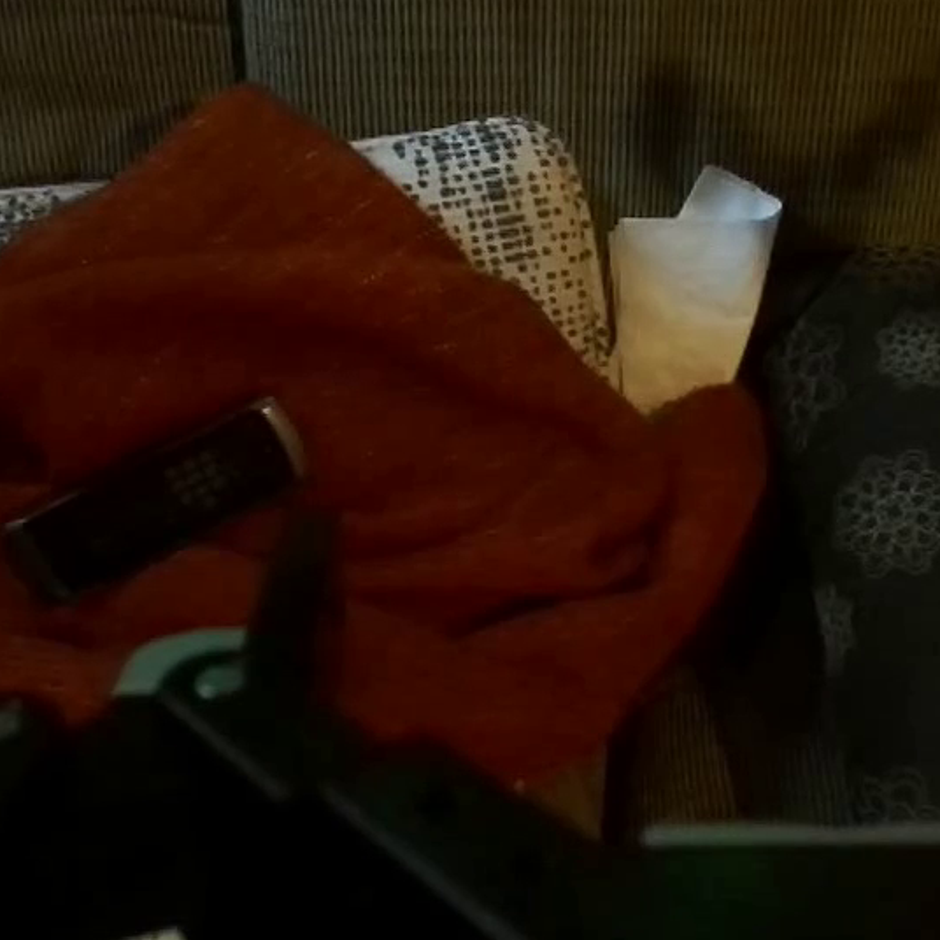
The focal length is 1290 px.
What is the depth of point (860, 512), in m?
0.728
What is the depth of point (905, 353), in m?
0.758
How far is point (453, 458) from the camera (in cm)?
67.5
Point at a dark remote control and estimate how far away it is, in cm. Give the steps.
Pixel: (167, 495)
Edge pixels: (21, 573), (294, 429)
Apparent size = √((294 - 21)² + (573 - 429)²) = 309 px
Physical size ≈ 15.7 cm
Distance = focal length × physical size / apparent size = 1290 × 15.7 / 309 = 65.5 cm
